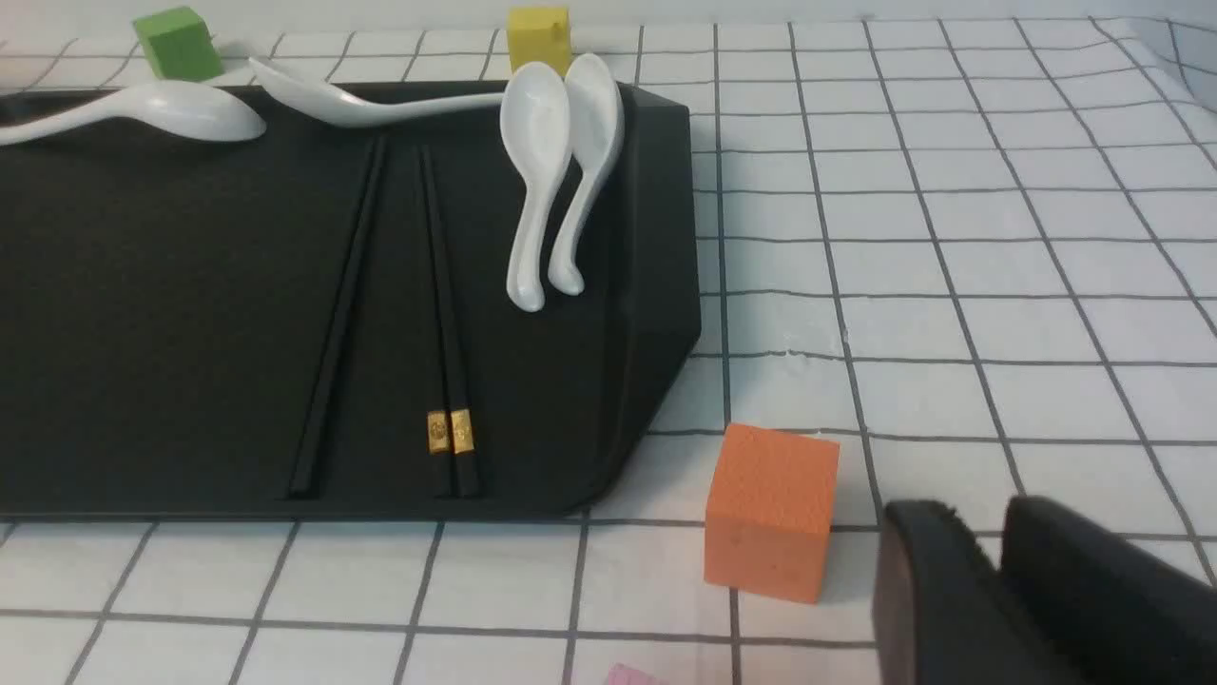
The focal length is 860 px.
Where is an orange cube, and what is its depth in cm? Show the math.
Location: (771, 508)
Opposite edges: (756, 593), (783, 431)
Size in the image = sqrt((783 - 756)**2 + (593 - 431)**2) = 164 px
Actual size ~ 4.8 cm
Distance from the camera = focal length * actual size / size in the image = 860 * 4.8 / 164 = 25.2 cm
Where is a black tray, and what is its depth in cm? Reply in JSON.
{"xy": [142, 286], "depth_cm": 38.2}
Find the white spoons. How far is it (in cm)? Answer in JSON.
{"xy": [538, 170], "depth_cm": 39.1}
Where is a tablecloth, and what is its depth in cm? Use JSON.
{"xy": [952, 237], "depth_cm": 37.5}
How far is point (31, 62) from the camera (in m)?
0.582
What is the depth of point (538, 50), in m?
0.512
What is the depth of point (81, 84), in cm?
55.4
